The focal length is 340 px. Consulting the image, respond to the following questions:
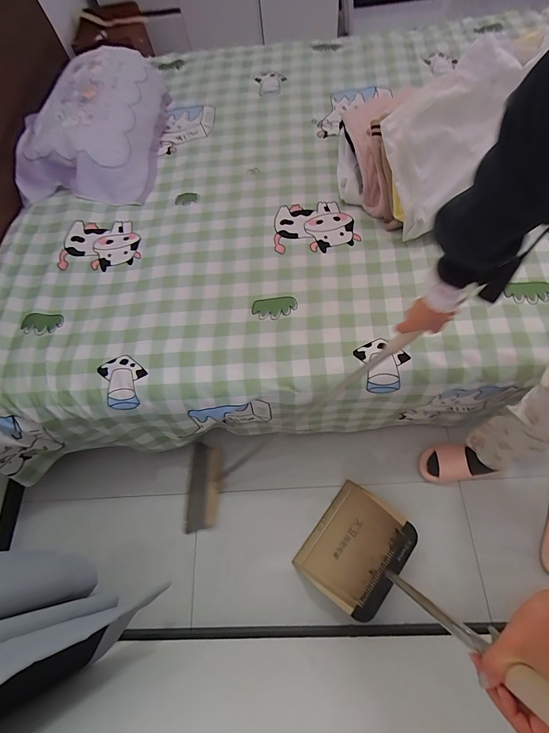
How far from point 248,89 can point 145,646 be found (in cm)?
181.2

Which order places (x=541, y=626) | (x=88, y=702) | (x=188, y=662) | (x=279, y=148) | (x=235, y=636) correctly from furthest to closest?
(x=279, y=148) > (x=235, y=636) > (x=188, y=662) > (x=88, y=702) > (x=541, y=626)

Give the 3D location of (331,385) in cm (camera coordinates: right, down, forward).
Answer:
(12.8, 4.3, 74.6)

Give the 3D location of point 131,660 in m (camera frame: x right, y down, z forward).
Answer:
(-0.321, 0.663, 0.737)

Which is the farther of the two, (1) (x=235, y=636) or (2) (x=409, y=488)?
(2) (x=409, y=488)

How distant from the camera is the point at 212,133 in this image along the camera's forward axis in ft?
3.924

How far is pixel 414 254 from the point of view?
87.6 cm

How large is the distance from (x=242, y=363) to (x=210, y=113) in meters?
0.985

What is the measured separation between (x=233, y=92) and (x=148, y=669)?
1.760 meters

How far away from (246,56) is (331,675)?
6.390ft

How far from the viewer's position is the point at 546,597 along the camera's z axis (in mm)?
294

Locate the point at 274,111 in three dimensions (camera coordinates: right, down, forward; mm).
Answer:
(4, -878, 1217)

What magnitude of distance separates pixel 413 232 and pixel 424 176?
0.416ft

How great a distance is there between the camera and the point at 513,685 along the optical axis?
272mm

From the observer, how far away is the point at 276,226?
3.201 ft

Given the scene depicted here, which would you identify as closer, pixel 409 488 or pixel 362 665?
pixel 362 665

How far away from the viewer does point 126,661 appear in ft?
2.416

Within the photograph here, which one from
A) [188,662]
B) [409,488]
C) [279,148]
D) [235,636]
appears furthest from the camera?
[279,148]

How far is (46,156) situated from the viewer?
1025 millimetres

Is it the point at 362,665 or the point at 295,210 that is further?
the point at 295,210

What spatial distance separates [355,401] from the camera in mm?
810

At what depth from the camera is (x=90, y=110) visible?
1.083 m

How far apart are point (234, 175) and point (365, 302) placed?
610 mm
